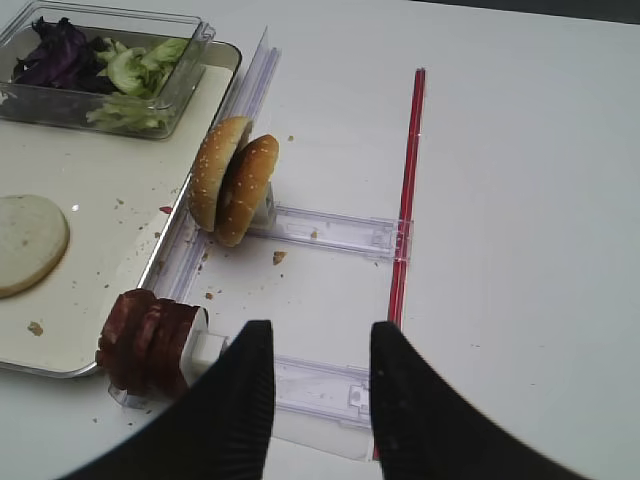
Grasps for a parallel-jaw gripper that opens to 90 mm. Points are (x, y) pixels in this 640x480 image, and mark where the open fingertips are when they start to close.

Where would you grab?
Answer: [[190, 159], [286, 185]]

